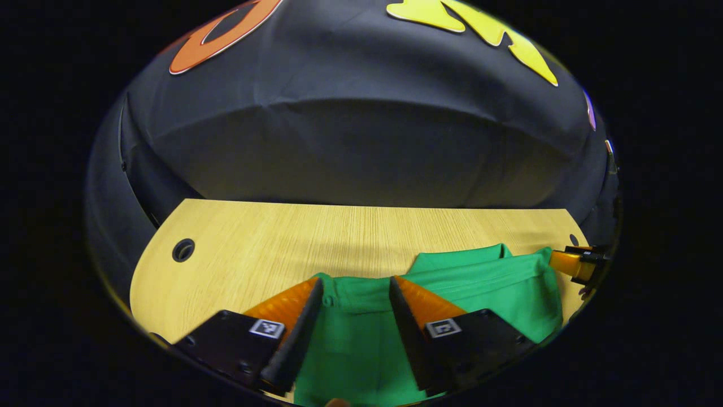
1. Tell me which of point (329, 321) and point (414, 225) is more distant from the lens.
point (414, 225)
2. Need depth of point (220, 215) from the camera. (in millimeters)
247
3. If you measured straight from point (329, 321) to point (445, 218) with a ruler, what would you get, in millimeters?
224
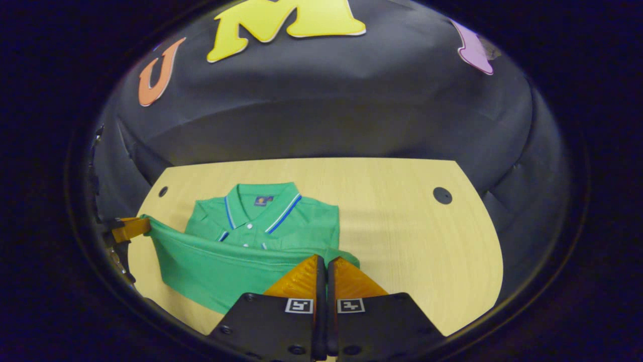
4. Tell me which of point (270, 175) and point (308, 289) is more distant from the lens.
point (270, 175)
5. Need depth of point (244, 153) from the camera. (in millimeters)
416
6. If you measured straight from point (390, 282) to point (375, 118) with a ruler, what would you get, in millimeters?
364
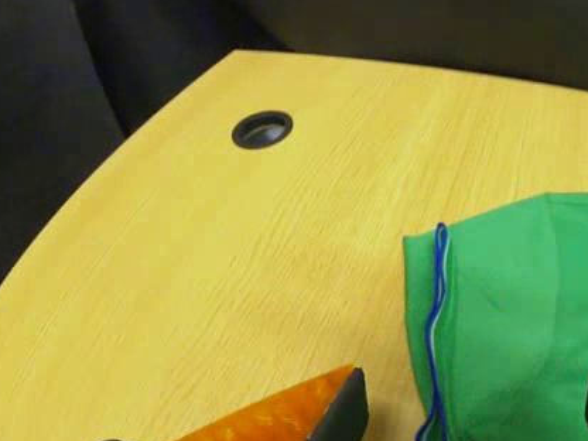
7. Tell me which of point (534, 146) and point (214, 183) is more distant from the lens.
point (214, 183)
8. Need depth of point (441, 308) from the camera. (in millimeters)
220
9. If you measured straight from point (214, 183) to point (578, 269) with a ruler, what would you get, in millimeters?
270
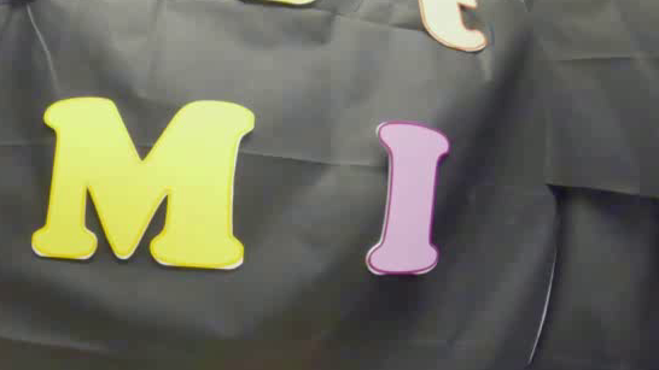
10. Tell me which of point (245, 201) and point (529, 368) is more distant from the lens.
point (529, 368)
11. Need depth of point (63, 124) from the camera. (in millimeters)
548
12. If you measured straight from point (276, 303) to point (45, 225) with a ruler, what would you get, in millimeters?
419
